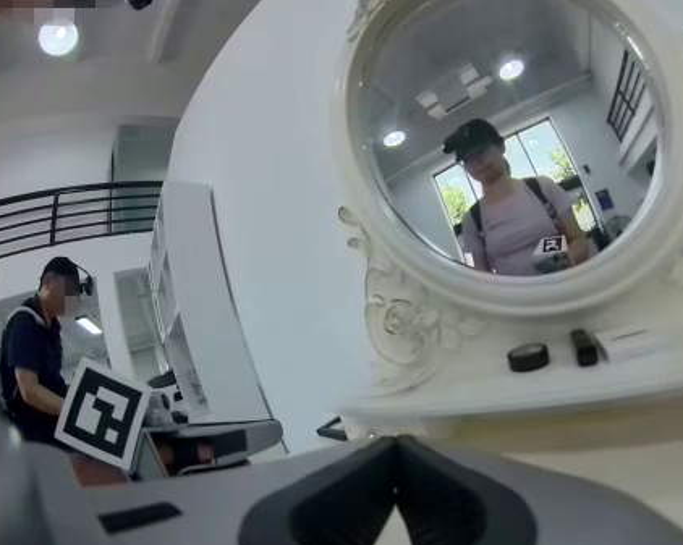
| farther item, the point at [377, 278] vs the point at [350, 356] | the point at [350, 356] |
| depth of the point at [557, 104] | 211mm |
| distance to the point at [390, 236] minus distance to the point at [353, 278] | -144mm |
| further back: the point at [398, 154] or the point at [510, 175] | the point at [398, 154] |
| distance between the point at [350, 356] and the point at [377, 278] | 242mm |
